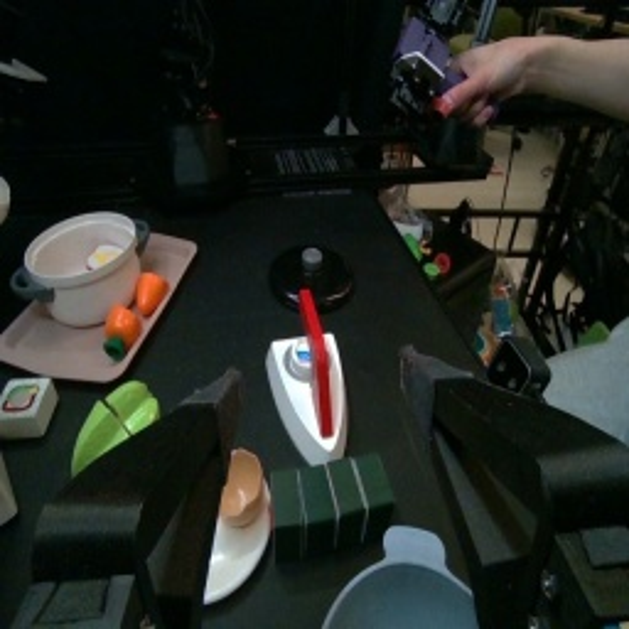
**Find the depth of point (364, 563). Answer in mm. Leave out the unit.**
296

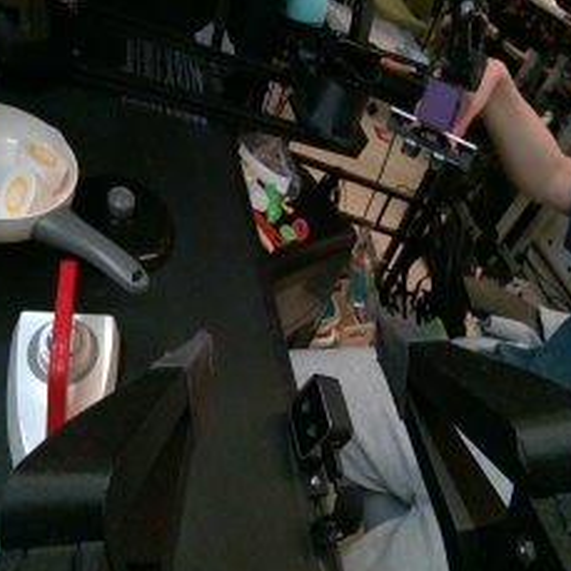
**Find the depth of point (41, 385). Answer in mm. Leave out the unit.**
274

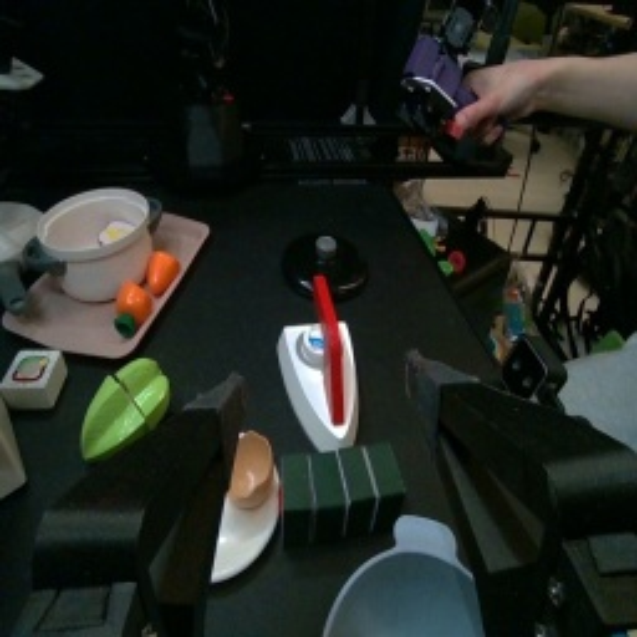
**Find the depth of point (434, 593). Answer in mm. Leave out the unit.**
238

